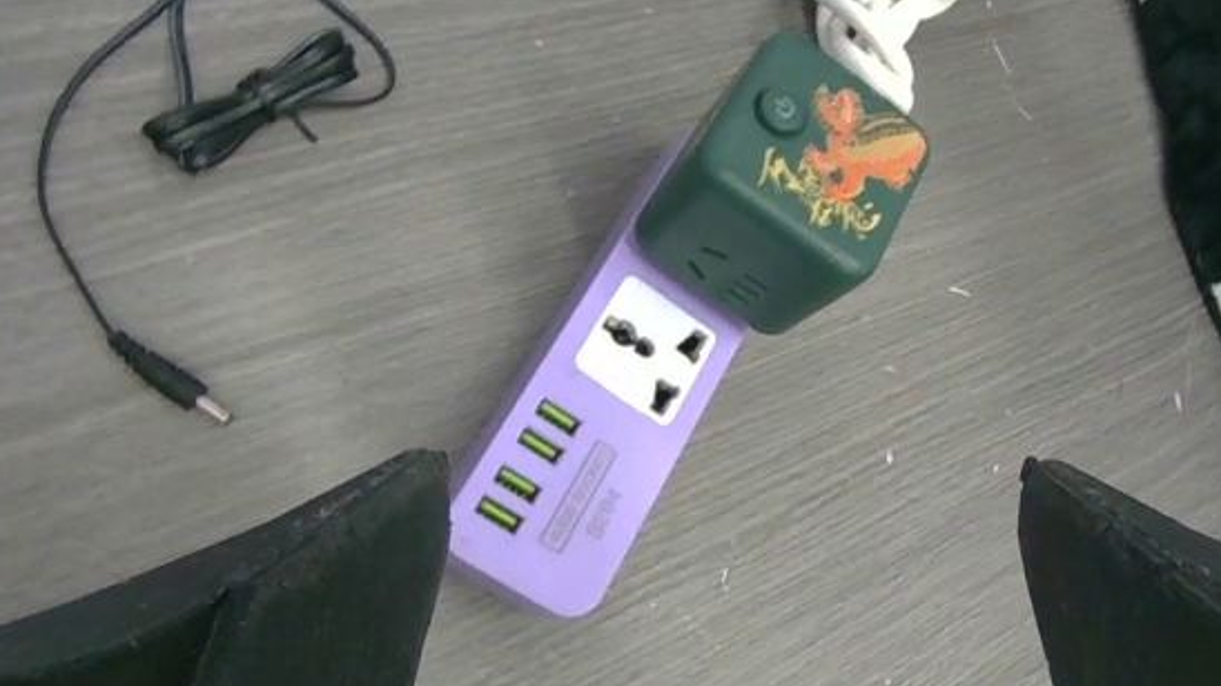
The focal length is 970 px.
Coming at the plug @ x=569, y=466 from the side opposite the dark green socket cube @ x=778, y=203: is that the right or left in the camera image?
Left.

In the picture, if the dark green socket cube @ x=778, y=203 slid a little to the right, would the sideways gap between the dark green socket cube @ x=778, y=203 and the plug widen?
Yes.

